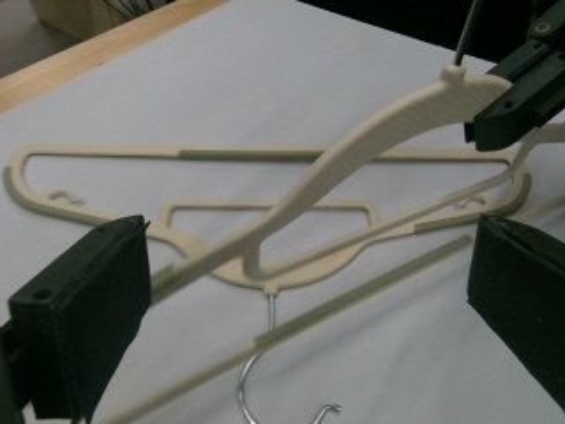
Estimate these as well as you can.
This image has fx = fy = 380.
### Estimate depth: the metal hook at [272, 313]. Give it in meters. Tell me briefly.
0.227 meters.

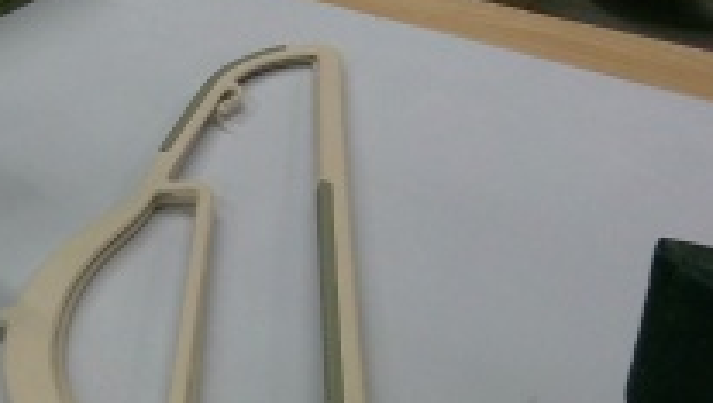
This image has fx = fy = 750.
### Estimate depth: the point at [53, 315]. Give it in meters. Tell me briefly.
0.265 meters.

